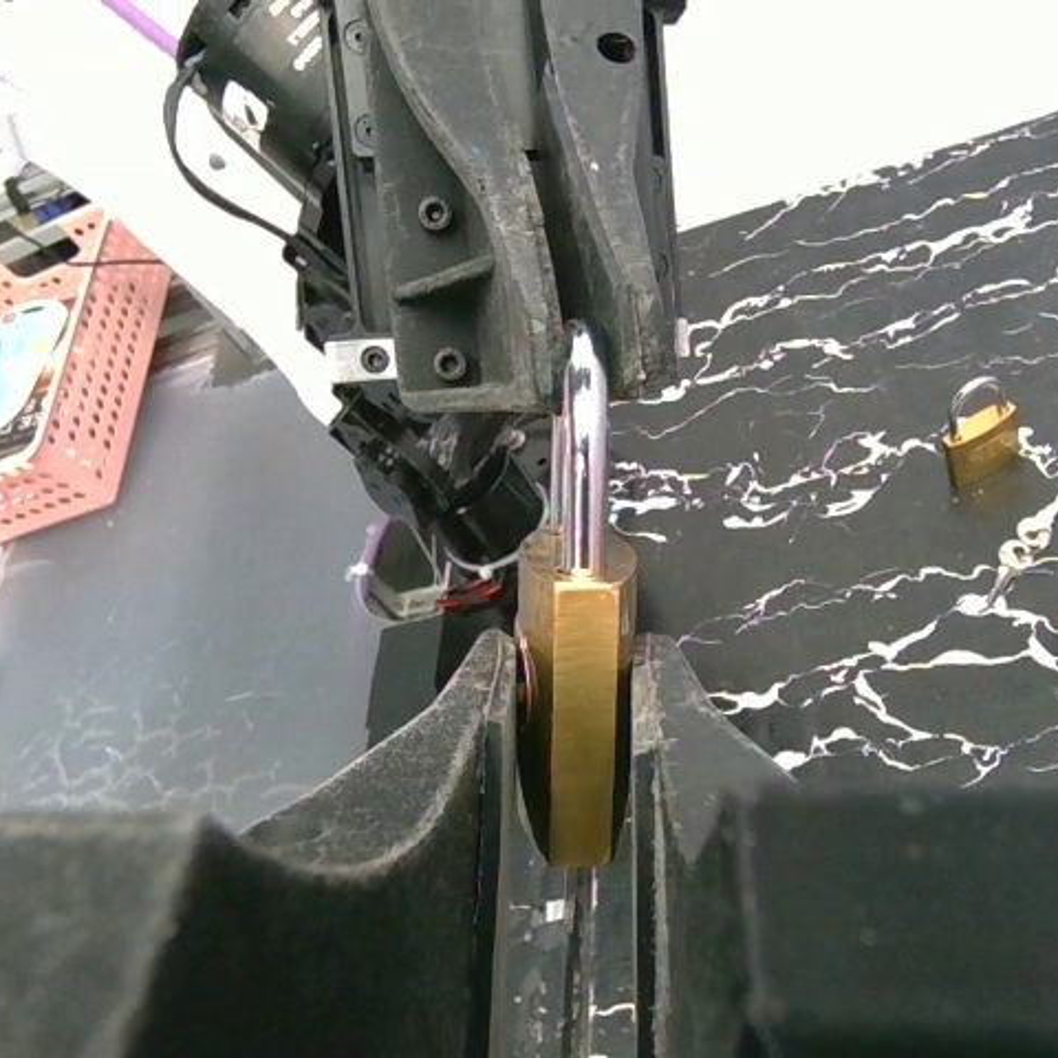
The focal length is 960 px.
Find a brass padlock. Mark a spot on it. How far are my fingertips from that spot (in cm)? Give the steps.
Where the fingertips would meet: at (581, 652), depth ≈ 14.9 cm
Brass padlock: at (574, 629), depth ≈ 12.2 cm
Ahead = object depth - fingertip depth = 12.2 - 14.9 = -2.7 cm
Right of the fingertips ≈ 0.0 cm
Down from the fingertips ≈ -0.6 cm
Distance = sqrt(ahead^2 + right^2 + down^2) = sqrt((-2.7)^2 + 0.0^2 + (-0.6)^2) = 2.8 cm
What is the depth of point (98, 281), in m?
0.79
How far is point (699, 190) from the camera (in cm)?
70.3
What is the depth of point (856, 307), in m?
0.57
